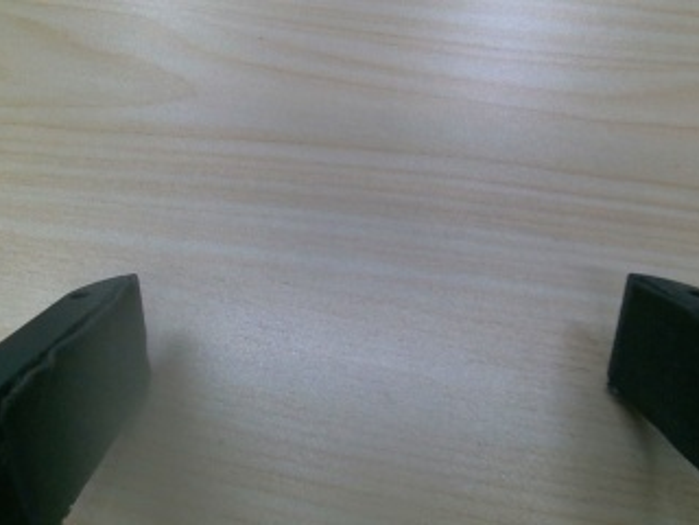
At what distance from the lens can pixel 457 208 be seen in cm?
11.9

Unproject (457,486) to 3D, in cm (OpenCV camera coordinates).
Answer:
(2.1, 4.4, 9.3)

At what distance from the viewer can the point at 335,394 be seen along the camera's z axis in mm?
99

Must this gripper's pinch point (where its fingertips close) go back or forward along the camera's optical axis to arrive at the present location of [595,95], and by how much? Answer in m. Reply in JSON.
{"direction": "forward", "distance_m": 0.023}

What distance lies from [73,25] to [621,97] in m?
0.163

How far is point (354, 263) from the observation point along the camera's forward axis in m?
0.112

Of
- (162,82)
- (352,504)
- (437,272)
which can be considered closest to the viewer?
(352,504)

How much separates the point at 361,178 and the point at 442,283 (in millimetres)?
34

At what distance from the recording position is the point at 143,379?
91mm

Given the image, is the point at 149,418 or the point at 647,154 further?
the point at 647,154

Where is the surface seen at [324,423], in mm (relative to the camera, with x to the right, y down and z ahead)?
(-5, 33, 97)

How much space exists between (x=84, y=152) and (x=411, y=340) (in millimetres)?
97

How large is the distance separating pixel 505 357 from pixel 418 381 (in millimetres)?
20

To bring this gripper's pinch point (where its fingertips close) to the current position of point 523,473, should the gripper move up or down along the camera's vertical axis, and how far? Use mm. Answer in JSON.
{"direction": "down", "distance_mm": 35}

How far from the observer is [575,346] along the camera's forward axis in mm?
105

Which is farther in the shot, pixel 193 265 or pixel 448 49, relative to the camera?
pixel 448 49

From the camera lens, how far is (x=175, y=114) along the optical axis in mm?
128

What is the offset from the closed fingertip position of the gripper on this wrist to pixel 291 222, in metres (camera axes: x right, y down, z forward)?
(-0.020, -0.016, 0.003)

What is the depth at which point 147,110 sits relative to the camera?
5.05 inches

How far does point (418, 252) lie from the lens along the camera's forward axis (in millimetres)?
113

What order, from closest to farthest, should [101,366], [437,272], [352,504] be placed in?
[101,366] → [352,504] → [437,272]

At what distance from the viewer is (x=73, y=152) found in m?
0.122

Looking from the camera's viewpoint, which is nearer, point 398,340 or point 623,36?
point 398,340

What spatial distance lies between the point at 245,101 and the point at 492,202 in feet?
0.235

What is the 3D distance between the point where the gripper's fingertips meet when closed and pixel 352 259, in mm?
9

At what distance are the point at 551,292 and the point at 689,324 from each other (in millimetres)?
39

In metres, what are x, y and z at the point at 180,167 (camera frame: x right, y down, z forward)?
(-0.044, -0.024, 0.121)
